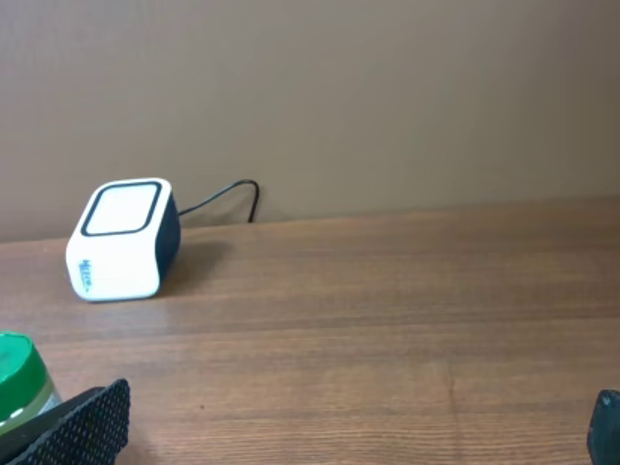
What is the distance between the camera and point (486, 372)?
1.146 ft

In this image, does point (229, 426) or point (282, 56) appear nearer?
point (229, 426)

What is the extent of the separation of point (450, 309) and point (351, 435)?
16.0 cm

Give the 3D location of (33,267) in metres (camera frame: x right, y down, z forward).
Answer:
(-0.325, 0.041, 0.608)

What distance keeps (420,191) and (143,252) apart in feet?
1.101

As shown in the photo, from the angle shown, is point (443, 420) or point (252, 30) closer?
point (443, 420)

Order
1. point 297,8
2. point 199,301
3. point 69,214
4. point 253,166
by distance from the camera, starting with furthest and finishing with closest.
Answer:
point 69,214
point 253,166
point 297,8
point 199,301

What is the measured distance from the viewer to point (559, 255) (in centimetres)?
48.1

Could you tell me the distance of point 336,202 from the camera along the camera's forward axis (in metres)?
0.634

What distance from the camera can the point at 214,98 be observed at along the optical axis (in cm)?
58.7

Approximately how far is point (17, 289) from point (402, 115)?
1.558 feet

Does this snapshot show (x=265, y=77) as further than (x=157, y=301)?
Yes

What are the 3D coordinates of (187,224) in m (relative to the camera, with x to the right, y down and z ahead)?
(-0.160, -0.010, 0.665)

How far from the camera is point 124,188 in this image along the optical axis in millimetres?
556

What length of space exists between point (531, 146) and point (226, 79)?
37.6 centimetres

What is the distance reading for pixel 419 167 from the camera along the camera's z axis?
603mm

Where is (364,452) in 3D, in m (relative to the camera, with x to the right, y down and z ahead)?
(0.035, 0.138, 0.303)

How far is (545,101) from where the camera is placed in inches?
21.75

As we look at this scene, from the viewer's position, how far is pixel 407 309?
0.433 meters

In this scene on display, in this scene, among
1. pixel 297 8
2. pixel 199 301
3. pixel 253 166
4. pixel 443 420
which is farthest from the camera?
pixel 253 166

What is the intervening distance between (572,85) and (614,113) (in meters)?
0.067

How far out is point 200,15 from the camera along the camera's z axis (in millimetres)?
547

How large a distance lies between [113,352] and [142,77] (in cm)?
32.1
